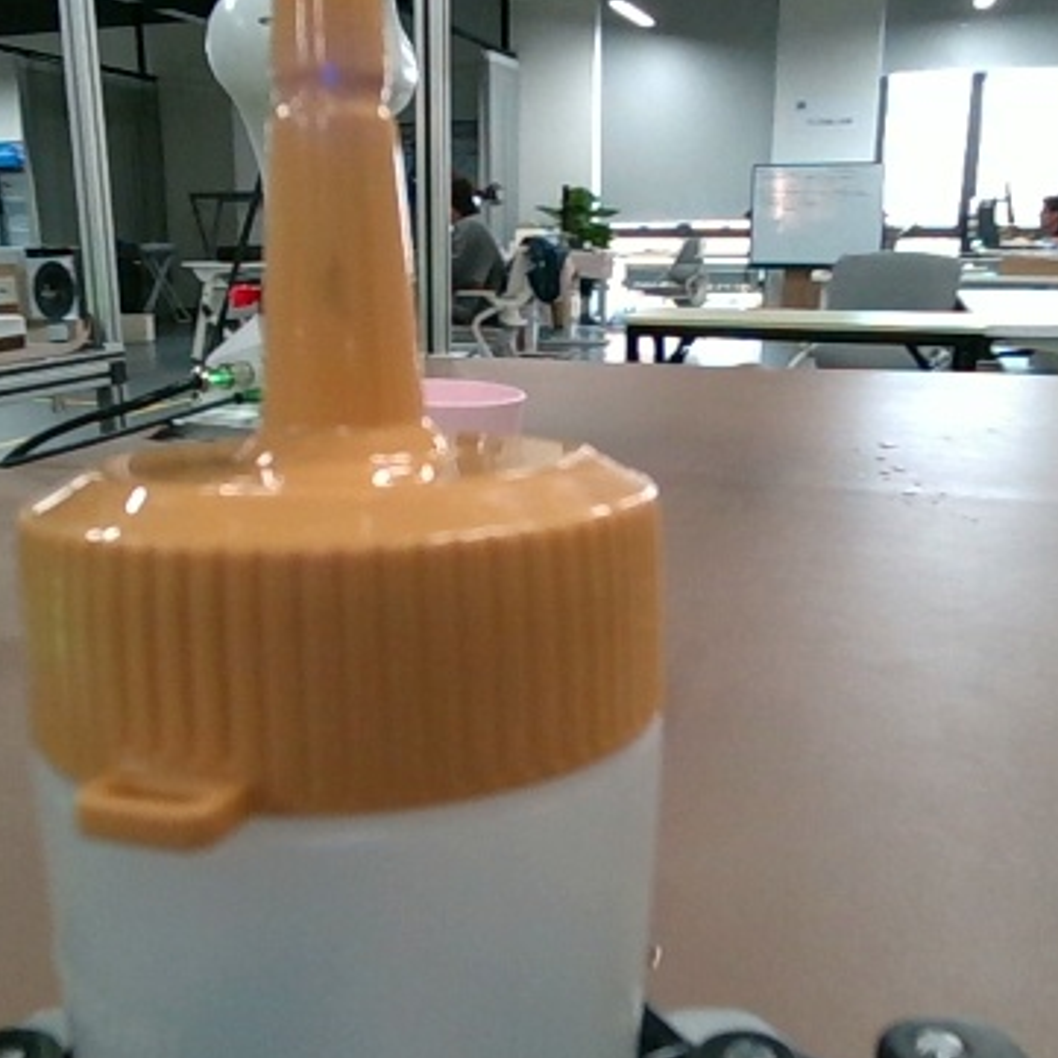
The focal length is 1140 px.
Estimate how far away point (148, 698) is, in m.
0.07
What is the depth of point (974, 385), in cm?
143.7
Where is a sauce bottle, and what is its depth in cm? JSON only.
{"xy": [353, 798], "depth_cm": 7.0}
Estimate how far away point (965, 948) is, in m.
0.31
